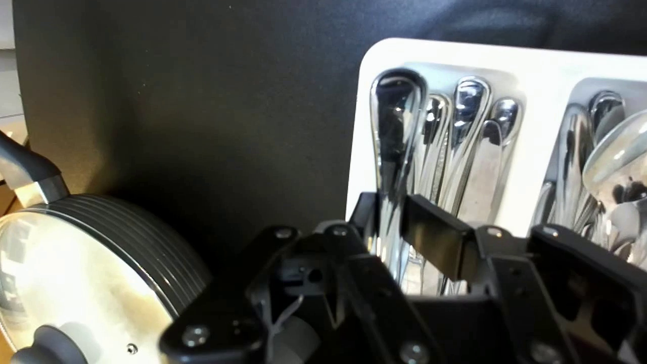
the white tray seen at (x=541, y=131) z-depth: 21 centimeters
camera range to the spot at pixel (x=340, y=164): 27 centimeters
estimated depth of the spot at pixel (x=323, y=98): 26 centimeters
